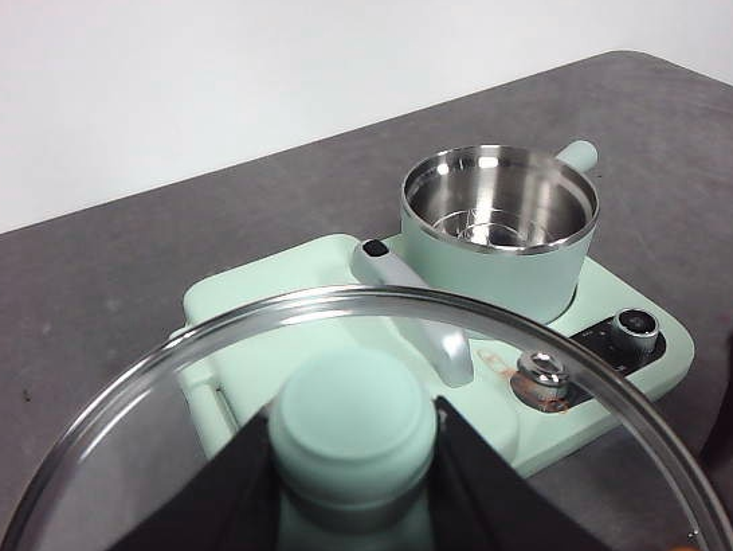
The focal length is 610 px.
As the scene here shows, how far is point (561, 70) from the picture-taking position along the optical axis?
103.6 cm

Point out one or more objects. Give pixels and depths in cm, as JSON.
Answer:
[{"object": "lid", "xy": [144, 469], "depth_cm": 16.0}]

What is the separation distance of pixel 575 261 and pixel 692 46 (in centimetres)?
99.0

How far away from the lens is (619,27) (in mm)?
1076

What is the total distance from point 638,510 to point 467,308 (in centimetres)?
32.7

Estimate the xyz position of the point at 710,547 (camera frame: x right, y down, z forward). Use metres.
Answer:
(0.072, 0.057, 0.130)

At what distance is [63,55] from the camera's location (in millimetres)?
645

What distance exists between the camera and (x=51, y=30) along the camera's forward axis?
2.055 feet

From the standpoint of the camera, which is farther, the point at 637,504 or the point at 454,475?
the point at 637,504

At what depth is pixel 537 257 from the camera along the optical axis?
0.44 metres

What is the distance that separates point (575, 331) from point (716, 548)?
14.75 inches

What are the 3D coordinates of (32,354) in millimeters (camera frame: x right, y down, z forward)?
(-309, 73, 562)

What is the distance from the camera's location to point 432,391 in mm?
369

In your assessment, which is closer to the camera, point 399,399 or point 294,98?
point 399,399

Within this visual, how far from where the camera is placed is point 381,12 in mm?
818

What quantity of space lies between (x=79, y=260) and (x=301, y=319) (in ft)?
1.85

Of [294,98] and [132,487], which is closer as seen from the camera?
[132,487]

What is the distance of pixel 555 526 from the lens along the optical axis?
7.7 centimetres
